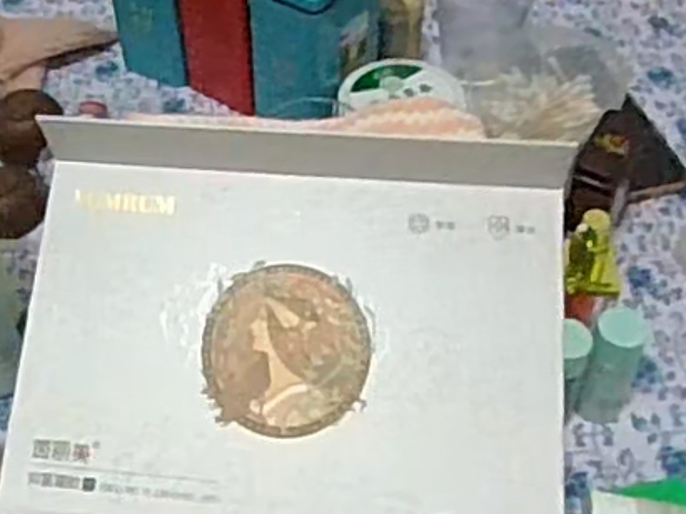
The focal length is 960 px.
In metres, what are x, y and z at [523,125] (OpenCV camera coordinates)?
(0.124, -0.092, 0.680)

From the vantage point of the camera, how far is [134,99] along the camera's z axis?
781 millimetres

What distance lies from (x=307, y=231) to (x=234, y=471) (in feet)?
0.434

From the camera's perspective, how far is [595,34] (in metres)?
0.854

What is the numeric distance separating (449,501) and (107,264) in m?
0.217

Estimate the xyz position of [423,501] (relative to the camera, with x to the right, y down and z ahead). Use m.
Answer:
(0.039, 0.121, 0.495)

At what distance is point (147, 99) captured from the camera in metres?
0.782

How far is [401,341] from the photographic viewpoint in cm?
51.4

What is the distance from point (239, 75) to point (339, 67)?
0.292 feet

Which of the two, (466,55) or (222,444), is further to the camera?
(466,55)

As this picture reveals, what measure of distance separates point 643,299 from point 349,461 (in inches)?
10.16

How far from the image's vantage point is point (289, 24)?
2.196 feet

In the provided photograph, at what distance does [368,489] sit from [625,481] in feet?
0.535

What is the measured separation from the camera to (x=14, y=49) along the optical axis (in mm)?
781

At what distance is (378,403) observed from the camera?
506 millimetres

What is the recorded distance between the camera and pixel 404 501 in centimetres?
49.5

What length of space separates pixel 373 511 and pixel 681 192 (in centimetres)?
36.6

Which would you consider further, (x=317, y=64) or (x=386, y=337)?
(x=317, y=64)

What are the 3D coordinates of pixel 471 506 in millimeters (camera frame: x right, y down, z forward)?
(62, 122, 494)

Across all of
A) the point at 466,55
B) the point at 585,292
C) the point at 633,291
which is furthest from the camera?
the point at 466,55

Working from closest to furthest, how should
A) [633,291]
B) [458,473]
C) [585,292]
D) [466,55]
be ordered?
[458,473] < [585,292] < [633,291] < [466,55]

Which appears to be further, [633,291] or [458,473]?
[633,291]

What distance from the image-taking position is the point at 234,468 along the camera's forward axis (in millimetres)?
499
